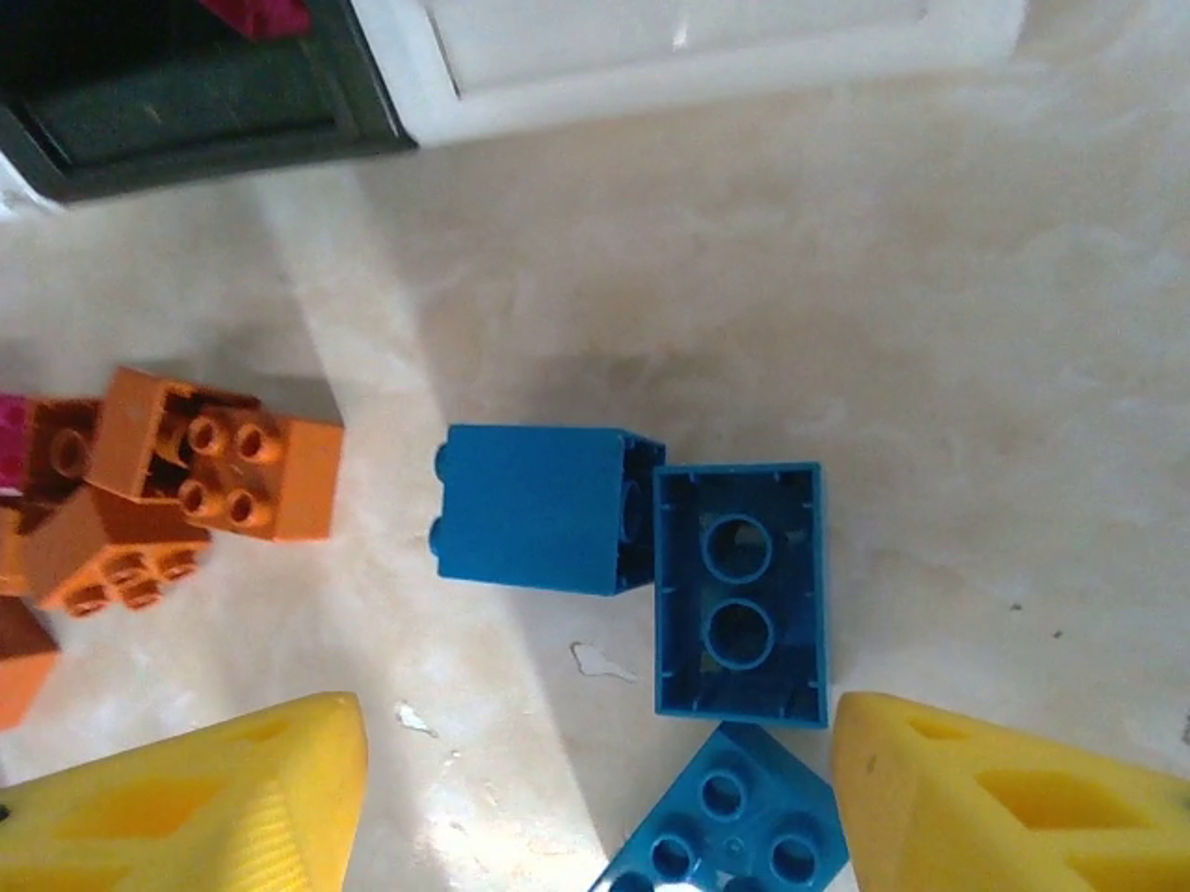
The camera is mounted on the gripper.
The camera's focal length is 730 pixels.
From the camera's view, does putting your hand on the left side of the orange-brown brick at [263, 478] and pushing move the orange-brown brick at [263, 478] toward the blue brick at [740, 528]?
yes
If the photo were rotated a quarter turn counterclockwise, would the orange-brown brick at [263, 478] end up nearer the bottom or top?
bottom
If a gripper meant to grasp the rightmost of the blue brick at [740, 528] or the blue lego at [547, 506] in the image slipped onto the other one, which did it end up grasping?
the blue lego
